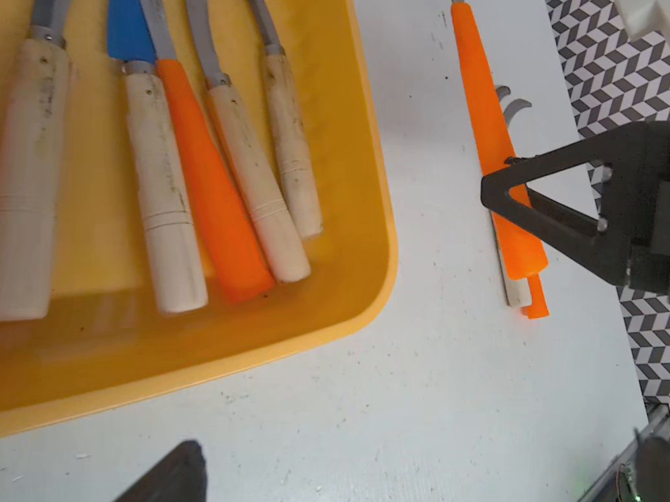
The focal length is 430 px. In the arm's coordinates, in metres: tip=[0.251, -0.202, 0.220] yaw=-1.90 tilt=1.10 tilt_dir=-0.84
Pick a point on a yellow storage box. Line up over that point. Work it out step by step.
Yellow storage box: pixel (344, 14)
Going straight down, the gripper lands at: (129, 419)
Gap right in the picture ≈ 0.061 m
Gap up in the picture ≈ 0.235 m
Picture right, in the arm's axes = (cos(yaw), sin(yaw)) = (cos(-1.90), sin(-1.90)) = (-0.323, -0.946)
Picture up, in the arm's axes = (-sin(yaw), cos(yaw)) = (0.946, -0.323)
Move = gap right * picture right + gap up * picture up = 0.061 * (-0.323, -0.946) + 0.235 * (0.946, -0.323) = (0.203, -0.134) m
New position = tip + move = (0.251, -0.202) + (0.203, -0.134) = (0.454, -0.336) m
Length of the move = sqrt(0.203^2 + (-0.134)^2) = 0.243 m
Lined up before moving (within 0.02 m)? 0.243 >= 0.02, so no
